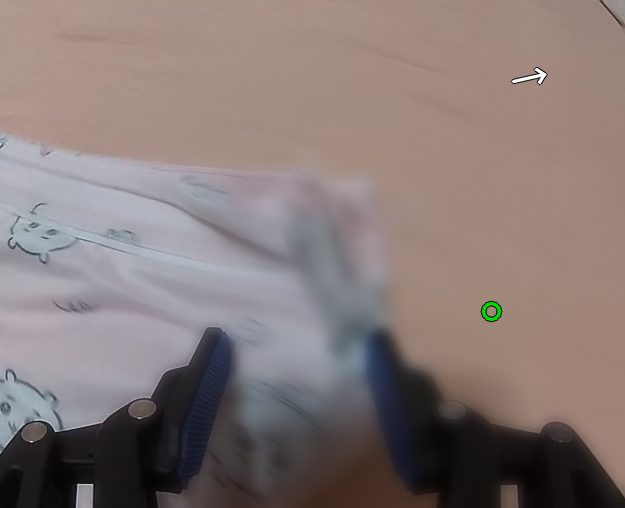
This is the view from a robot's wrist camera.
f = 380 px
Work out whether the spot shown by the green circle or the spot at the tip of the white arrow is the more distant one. The spot at the tip of the white arrow is farther.
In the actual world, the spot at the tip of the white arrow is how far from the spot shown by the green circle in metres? That's roughly 0.225 m.
